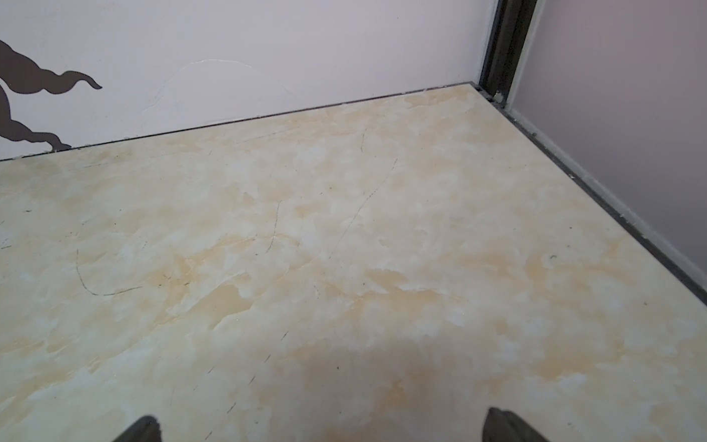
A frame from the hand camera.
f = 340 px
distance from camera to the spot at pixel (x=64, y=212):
29.4cm
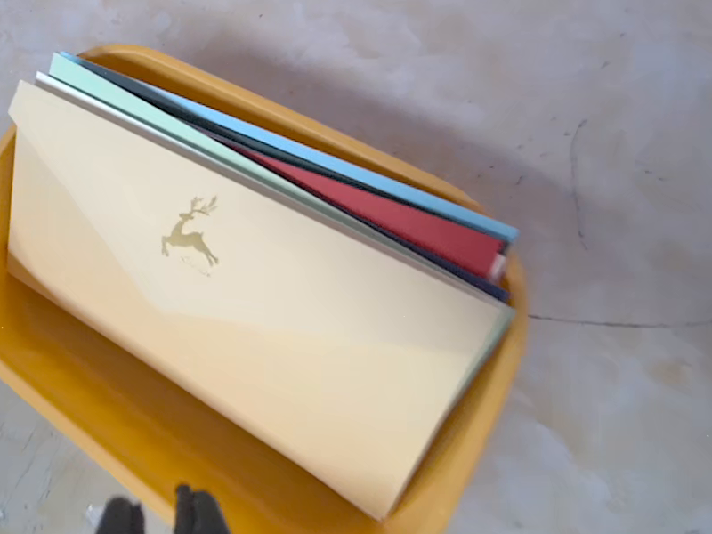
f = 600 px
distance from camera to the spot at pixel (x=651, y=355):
32.0cm
